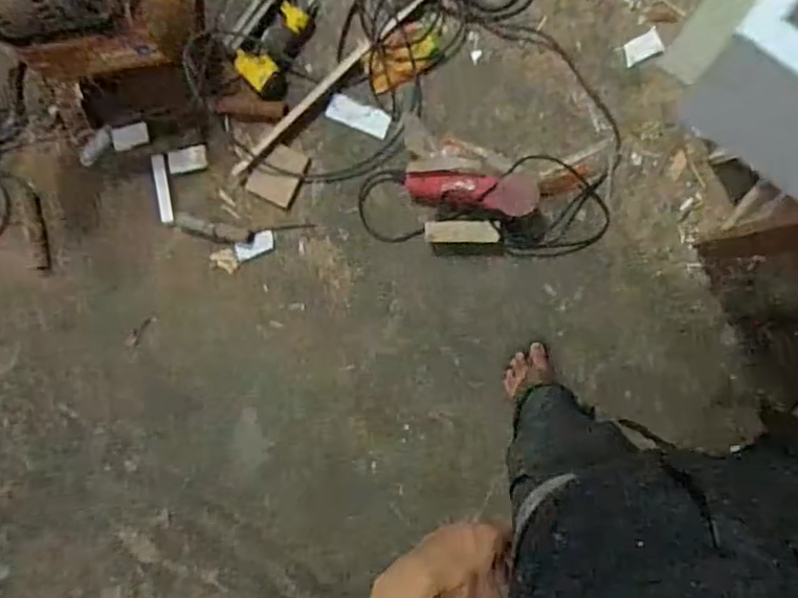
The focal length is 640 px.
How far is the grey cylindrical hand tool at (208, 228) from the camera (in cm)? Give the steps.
Opposite edges: (173, 220), (251, 238)
Actual size parallel to the image plane ≈ 19.0 cm
Size in pixels = √((251 - 173)² + (238 - 220)²) = 80 px
Distance = focal length · actual size / size in pixels = 640 · 19.0 / 80 = 152.0 cm
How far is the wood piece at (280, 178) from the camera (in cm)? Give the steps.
Opposite edges: (292, 147), (265, 202)
Actual size parallel to the image plane ≈ 14.3 cm
Size in pixels = √((292 - 265)² + (202 - 147)²) = 61 px
Distance = focal length · actual size / size in pixels = 640 · 14.3 / 61 = 150.0 cm
